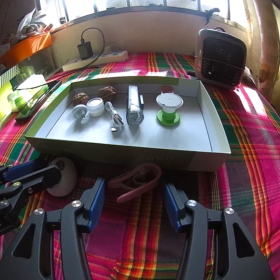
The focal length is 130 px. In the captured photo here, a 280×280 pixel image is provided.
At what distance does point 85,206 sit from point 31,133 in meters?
0.144

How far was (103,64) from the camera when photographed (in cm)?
38.3

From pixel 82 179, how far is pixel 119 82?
16.9 cm

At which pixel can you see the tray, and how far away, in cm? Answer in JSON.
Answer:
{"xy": [124, 150], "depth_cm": 11.5}

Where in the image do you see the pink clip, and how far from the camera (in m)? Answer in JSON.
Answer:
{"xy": [139, 181], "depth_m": 0.126}

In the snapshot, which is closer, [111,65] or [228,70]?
[228,70]

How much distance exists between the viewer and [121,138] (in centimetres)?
16.4

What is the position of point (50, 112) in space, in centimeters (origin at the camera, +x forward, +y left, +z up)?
(17.7, 14.4, 4.6)

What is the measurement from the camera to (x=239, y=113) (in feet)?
0.639

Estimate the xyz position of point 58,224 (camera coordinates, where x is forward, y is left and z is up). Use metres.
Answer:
(0.057, 0.049, -0.051)

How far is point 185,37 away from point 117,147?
1.785 feet

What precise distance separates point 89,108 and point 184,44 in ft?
1.598

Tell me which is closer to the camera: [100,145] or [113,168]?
[100,145]

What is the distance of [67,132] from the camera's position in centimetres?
17.7

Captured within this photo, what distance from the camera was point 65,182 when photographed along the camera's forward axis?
11.4 centimetres

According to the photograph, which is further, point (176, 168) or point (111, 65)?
point (111, 65)

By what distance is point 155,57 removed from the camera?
41.0 centimetres

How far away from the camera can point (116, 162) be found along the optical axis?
0.441 ft

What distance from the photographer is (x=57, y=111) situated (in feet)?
0.636
